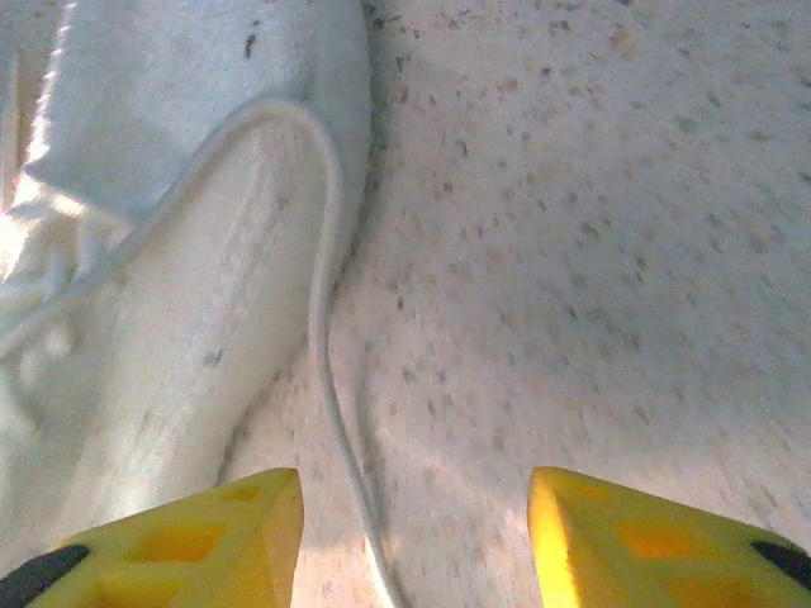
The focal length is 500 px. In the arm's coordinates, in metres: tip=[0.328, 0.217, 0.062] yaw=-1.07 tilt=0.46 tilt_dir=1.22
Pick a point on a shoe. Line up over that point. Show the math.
Shoe: at (195, 123)
Where the gripper would land: (470, 410)
Gap right in the picture ~ -0.063 m
Gap up in the picture ~ 0.078 m
Picture right, in the arm's axes = (cos(yaw), sin(yaw)) = (cos(-1.07), sin(-1.07)) = (0.480, -0.877)
Picture up, in the arm's axes = (-sin(yaw), cos(yaw)) = (0.877, 0.480)
Move = gap right * picture right + gap up * picture up = -0.063 * (0.480, -0.877) + 0.078 * (0.877, 0.480) = (0.038, 0.093) m
New position = tip + move = (0.328, 0.217) + (0.038, 0.093) = (0.366, 0.310) m
Distance to move = sqrt(0.038**2 + 0.093**2) = 0.100 m
Lined up already (within 0.02 m)? 0.100 >= 0.02, so no
